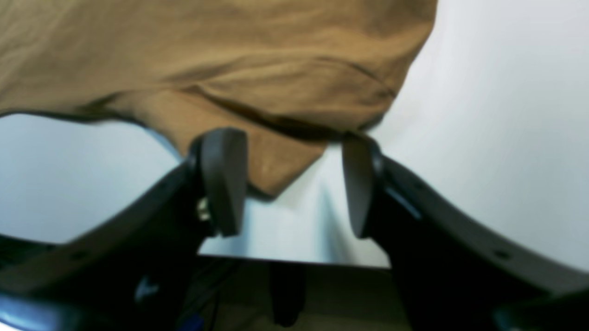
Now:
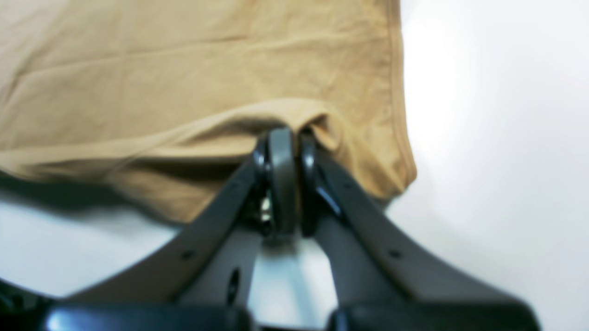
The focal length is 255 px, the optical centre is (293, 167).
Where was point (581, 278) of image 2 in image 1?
out of view
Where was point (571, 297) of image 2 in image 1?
out of view
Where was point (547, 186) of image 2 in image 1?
out of view
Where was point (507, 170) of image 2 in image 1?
[555, 83]
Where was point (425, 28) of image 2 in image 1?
out of view
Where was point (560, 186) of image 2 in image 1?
out of view
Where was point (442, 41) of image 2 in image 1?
out of view
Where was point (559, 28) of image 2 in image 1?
out of view
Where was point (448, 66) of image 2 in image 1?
out of view
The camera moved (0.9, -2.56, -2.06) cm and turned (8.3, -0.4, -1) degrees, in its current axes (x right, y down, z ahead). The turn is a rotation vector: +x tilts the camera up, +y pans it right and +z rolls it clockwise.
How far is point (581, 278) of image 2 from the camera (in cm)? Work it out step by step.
Match in image 1: out of view, so can't triangulate
Estimated depth ≈ 14.8 cm
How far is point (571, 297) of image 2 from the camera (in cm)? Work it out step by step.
Match in image 1: out of view, so can't triangulate
Estimated depth ≈ 14.8 cm
